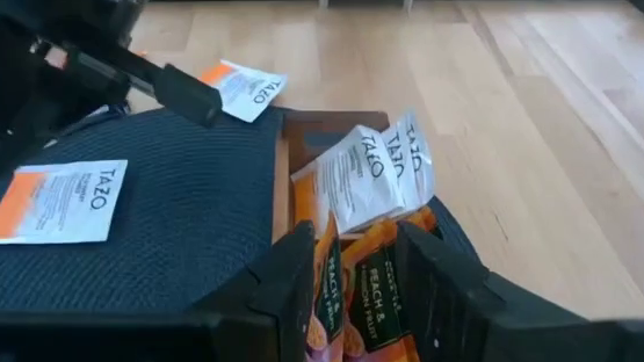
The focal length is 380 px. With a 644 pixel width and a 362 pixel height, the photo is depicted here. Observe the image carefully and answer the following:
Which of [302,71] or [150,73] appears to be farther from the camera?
[302,71]

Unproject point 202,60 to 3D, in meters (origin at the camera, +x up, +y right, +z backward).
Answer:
(0.125, -0.125, -0.393)

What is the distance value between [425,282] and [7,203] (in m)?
0.31

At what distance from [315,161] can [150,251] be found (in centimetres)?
12.6

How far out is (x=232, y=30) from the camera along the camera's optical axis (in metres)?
0.43

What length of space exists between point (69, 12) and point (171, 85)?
57mm

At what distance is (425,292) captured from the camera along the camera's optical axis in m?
0.08

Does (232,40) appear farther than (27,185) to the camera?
Yes

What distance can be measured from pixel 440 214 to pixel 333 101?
0.491 feet

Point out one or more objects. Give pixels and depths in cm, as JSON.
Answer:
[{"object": "orange peach sachets", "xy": [356, 311], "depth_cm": 17.6}, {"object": "leaning white sachets", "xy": [370, 173], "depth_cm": 22.5}]

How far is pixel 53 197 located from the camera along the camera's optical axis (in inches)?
10.64

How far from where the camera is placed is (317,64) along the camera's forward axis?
39.4 cm

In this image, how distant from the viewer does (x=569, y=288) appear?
244 millimetres

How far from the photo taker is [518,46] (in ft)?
1.40

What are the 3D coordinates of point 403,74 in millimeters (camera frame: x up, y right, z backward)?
(109, 83, -386)

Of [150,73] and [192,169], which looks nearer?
[150,73]

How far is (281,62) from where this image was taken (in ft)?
1.30

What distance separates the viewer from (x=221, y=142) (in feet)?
1.04
